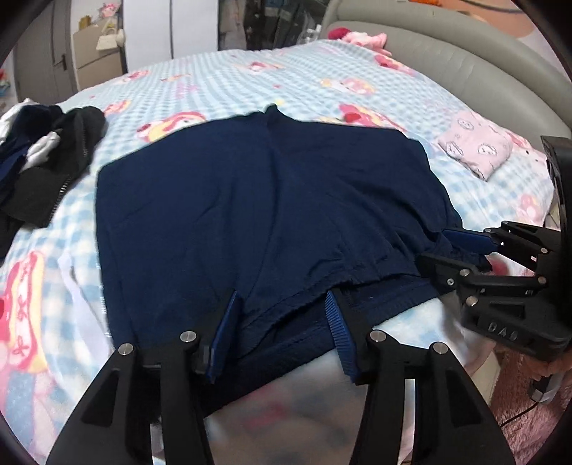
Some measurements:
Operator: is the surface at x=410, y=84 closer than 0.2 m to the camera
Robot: nope
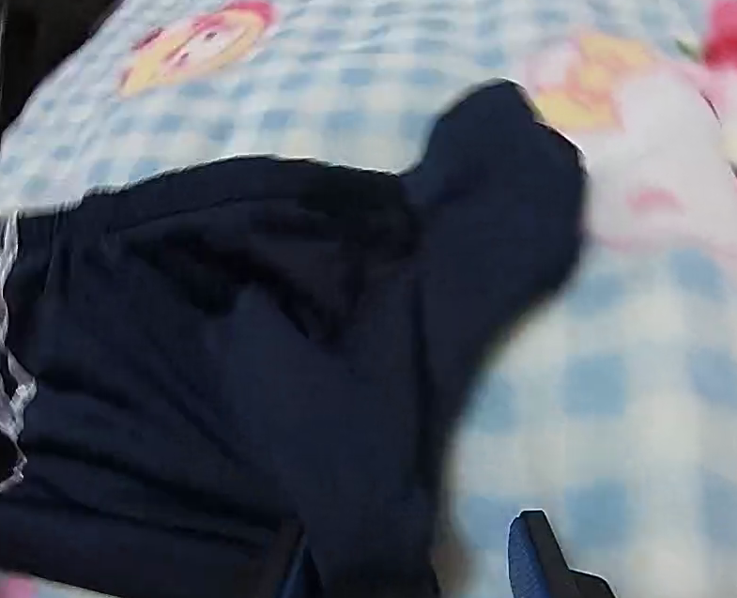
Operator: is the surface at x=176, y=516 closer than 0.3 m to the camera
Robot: yep
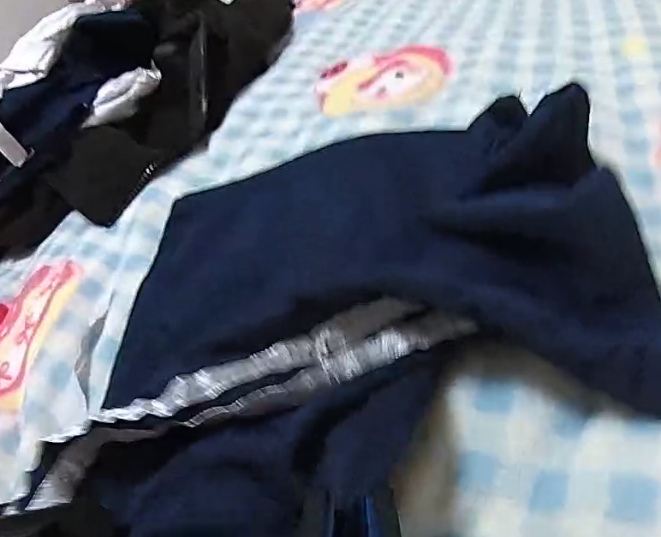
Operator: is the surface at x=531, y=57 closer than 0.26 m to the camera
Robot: nope
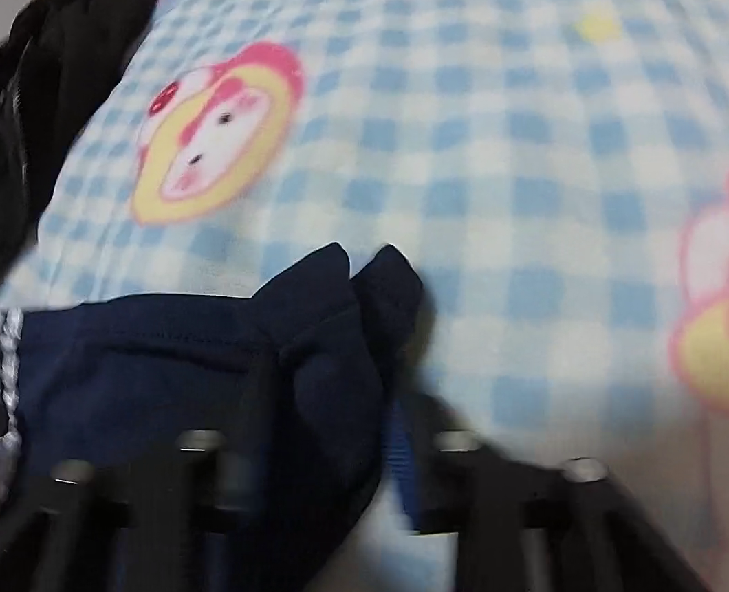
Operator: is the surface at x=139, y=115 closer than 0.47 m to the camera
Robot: yep
